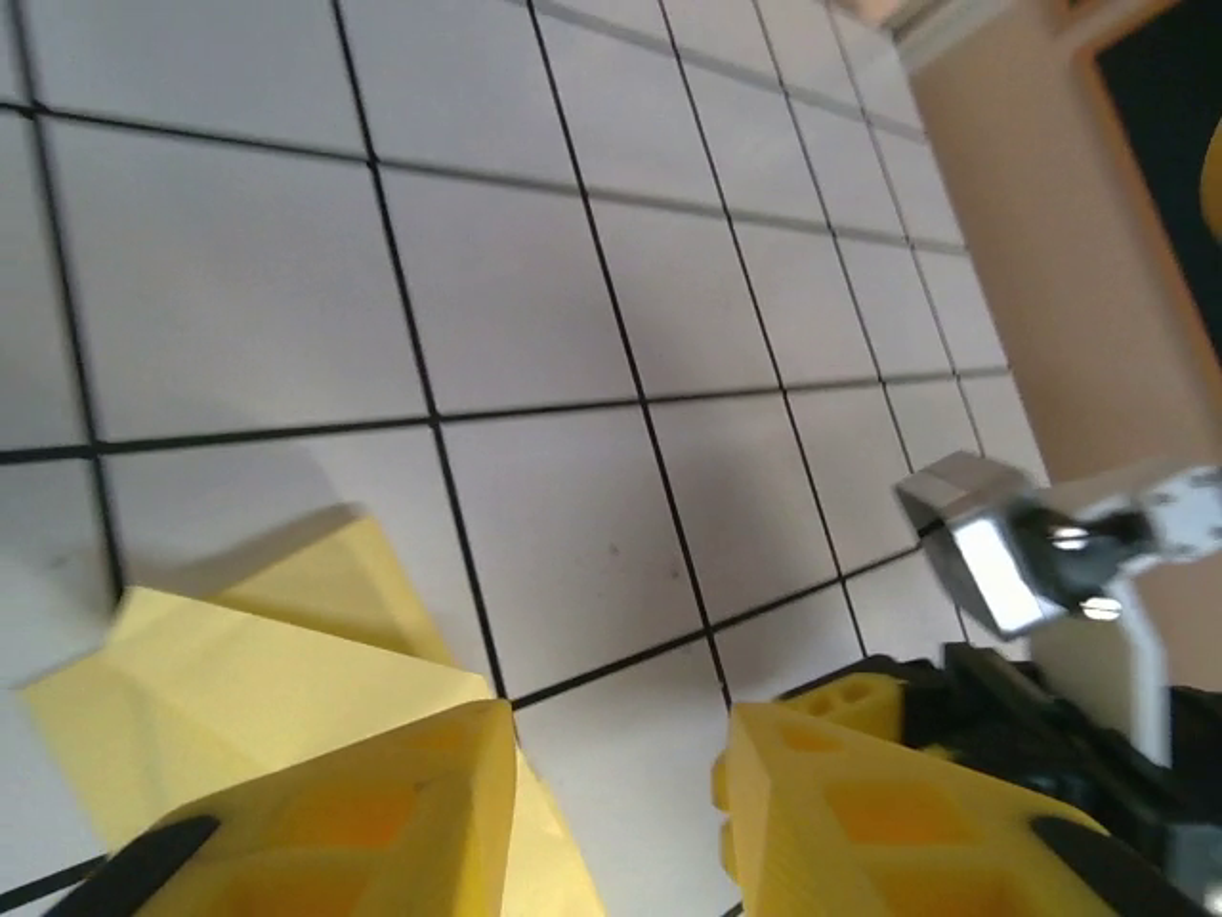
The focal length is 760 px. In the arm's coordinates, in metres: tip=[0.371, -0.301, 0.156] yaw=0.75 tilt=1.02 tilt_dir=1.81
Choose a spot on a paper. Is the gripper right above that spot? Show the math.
Paper: at (201, 698)
Spot straight below the gripper: (276, 749)
Gap right in the image ≈ -0.021 m
Gap up in the image ≈ 0.011 m
Image right, in the arm's axes = (cos(yaw), sin(yaw)) = (cos(0.75), sin(0.75)) = (0.732, 0.682)
Image up, in the arm's axes = (-sin(yaw), cos(yaw)) = (-0.682, 0.732)
Move = gap right × image right + gap up × image up = -0.021 × (0.732, 0.682) + 0.011 × (-0.682, 0.732) = (-0.023, -0.006) m
Target = tip + move = (0.371, -0.301) + (-0.023, -0.006) = (0.348, -0.307) m
Distance to move = √((-0.023)² + (-0.006)²) = 0.024 m
Lined up (within 0.02 m)? 0.024 ≥ 0.02, so no
